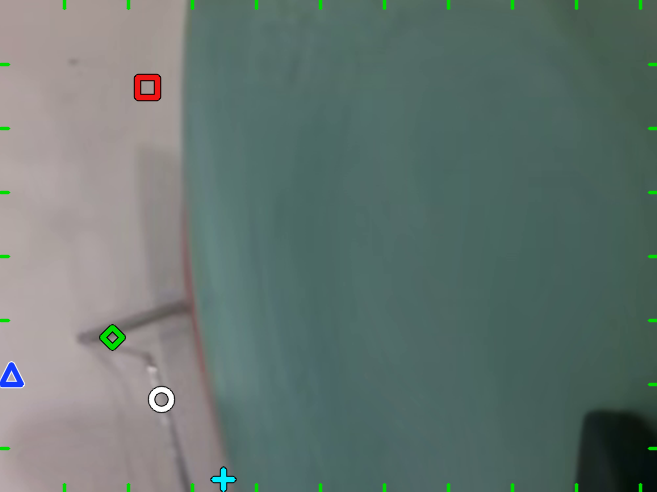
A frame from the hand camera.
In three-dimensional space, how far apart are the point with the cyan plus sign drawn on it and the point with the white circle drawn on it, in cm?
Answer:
4.4 centimetres
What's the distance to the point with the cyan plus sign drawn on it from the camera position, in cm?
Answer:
33.7 centimetres
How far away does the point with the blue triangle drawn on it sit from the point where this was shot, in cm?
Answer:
31.4 centimetres
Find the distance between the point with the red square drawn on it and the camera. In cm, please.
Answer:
35.5 centimetres
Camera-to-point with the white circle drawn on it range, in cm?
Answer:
33.2 centimetres
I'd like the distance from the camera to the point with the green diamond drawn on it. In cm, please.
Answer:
33.0 centimetres
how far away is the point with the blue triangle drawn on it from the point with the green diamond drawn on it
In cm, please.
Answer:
4.0 centimetres
